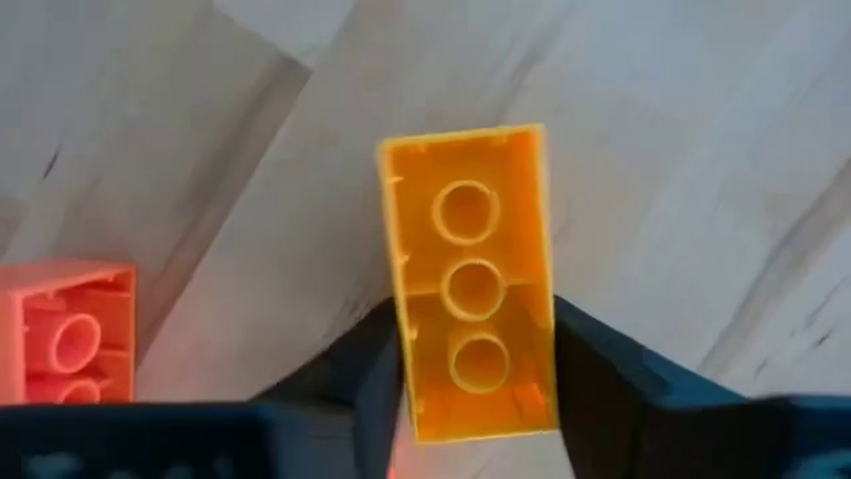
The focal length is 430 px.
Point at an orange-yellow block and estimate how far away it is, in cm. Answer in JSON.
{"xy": [462, 178], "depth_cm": 8.7}
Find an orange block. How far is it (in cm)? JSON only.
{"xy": [67, 298], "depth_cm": 9.6}
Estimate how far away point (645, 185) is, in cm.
10.3
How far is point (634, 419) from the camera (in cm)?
6.2
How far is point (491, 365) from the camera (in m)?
0.091
